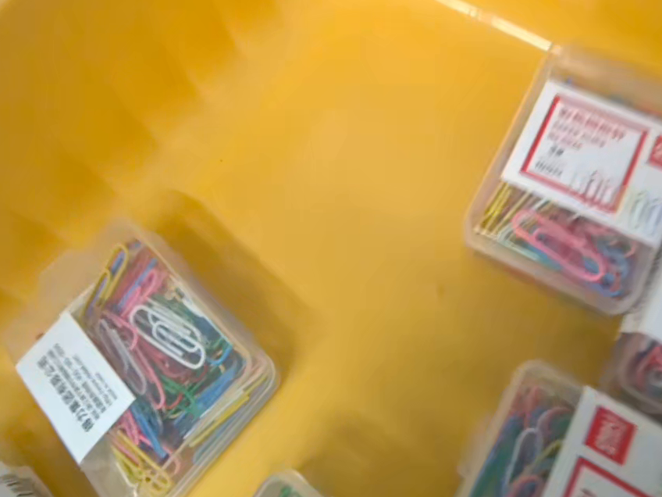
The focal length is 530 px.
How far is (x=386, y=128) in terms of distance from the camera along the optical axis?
18.9cm

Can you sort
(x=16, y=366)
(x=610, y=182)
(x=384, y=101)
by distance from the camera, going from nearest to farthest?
(x=610, y=182) → (x=16, y=366) → (x=384, y=101)

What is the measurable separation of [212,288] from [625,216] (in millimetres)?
132

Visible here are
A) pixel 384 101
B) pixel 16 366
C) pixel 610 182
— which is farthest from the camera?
pixel 384 101

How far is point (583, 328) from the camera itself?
0.155m

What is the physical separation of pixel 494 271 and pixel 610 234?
38 mm

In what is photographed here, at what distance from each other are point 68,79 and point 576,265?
15.5cm

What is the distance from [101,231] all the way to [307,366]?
78 millimetres

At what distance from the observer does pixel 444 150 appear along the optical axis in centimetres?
18.2

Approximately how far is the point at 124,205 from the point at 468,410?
132mm

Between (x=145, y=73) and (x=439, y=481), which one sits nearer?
(x=439, y=481)

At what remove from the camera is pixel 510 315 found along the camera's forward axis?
0.161 m

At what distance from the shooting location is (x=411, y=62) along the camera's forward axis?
195 mm

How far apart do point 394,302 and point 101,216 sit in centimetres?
10.2

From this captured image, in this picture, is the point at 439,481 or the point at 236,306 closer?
the point at 439,481

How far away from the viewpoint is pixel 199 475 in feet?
0.522

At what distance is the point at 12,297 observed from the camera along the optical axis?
7.01 inches

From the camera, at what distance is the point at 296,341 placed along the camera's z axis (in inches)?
6.81

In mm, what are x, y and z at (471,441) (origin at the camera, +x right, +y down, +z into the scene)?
(42, 54, 152)

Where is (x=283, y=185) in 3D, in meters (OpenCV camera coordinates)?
(-0.016, -0.021, 0.191)

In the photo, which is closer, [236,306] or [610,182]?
[610,182]

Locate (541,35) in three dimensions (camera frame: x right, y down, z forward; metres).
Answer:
(0.076, -0.071, 0.181)

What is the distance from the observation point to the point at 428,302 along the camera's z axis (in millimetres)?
167
